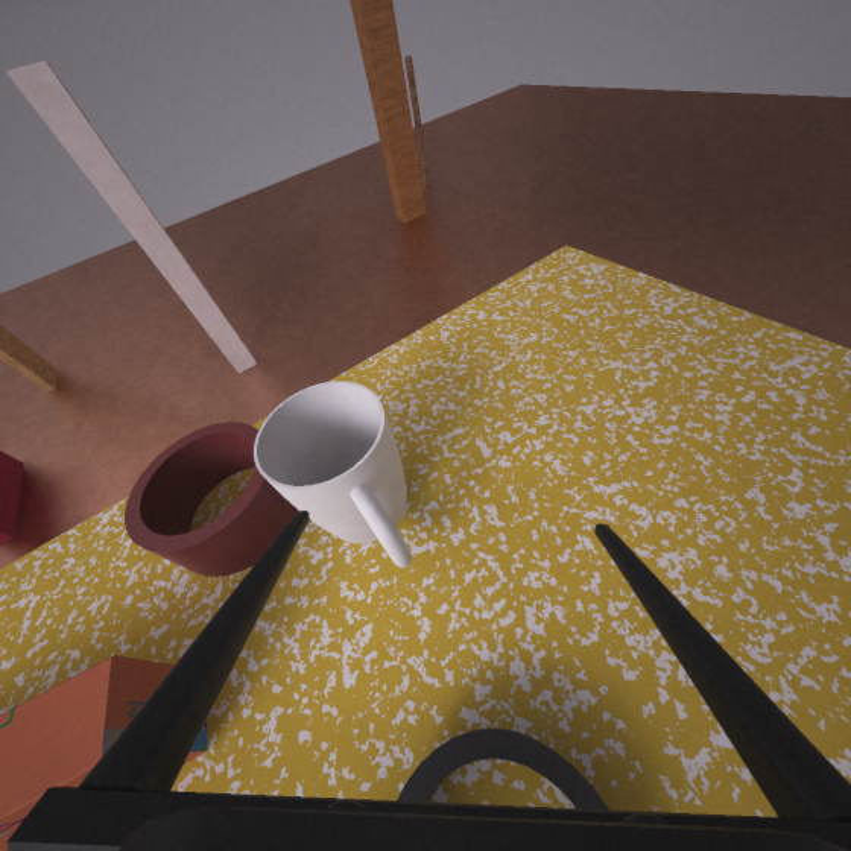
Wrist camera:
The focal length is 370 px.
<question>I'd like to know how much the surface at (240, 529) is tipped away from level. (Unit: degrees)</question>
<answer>90 deg</answer>
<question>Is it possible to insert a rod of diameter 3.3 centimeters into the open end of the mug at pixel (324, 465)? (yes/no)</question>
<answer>Yes</answer>
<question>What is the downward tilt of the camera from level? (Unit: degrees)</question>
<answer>50 deg</answer>
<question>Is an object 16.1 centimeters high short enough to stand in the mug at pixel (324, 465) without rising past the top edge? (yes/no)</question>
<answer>No</answer>
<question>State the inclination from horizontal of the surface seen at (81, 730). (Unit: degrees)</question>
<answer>0 deg</answer>
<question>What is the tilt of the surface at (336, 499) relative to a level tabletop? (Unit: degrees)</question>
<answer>89 deg</answer>
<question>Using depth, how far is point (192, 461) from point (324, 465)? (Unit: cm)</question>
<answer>10.2 centimeters</answer>
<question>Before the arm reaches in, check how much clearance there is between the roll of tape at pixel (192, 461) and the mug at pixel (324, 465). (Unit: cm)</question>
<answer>1.6 centimeters</answer>
